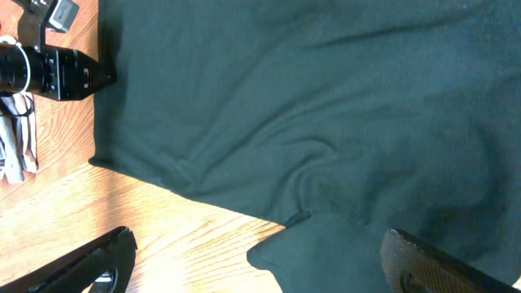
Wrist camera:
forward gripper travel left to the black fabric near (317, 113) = 198 millimetres.
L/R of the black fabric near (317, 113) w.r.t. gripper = Right.
